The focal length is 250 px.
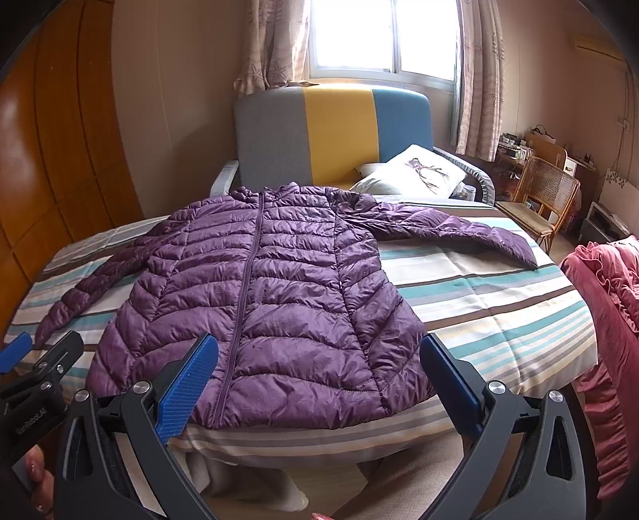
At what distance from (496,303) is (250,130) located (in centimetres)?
124.5

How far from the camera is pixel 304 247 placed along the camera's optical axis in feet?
1.395

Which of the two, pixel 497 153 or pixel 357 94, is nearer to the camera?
pixel 357 94

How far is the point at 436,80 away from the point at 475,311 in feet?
5.634

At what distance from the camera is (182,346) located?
236 millimetres

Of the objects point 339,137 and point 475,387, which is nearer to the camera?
point 475,387

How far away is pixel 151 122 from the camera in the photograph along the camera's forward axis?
3.811 ft

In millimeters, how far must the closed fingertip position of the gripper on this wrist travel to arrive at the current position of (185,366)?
71

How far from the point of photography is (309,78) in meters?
1.200

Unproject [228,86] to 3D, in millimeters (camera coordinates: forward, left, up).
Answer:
(1118, 538, 1090)

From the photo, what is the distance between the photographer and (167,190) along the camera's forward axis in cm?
148.4

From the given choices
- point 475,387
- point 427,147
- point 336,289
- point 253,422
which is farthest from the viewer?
point 427,147

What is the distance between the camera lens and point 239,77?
1.026m

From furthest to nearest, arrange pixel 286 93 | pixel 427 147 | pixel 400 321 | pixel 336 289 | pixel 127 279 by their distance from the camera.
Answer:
1. pixel 427 147
2. pixel 286 93
3. pixel 127 279
4. pixel 336 289
5. pixel 400 321

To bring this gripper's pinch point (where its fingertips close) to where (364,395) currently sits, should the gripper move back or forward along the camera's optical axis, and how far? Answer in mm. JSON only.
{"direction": "forward", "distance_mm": 68}

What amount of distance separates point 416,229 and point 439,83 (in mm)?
1572

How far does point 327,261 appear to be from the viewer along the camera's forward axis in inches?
15.08

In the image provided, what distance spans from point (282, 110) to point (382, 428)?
1.304 metres

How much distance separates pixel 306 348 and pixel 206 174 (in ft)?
5.226

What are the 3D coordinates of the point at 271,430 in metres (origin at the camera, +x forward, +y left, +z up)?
(0.207, 0.047, -0.164)

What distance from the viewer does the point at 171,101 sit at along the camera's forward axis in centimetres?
111.2

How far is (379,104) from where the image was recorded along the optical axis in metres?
1.092

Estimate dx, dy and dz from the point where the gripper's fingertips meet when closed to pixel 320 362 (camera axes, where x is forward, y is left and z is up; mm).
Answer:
(94, -1, -53)

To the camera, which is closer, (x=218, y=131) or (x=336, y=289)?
(x=336, y=289)

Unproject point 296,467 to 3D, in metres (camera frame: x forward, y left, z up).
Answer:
(0.213, 0.025, -0.226)

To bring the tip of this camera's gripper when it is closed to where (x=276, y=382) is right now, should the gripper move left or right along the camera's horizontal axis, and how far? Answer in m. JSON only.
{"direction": "left", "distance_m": 0.038}

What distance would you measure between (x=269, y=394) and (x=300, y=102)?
1280 mm
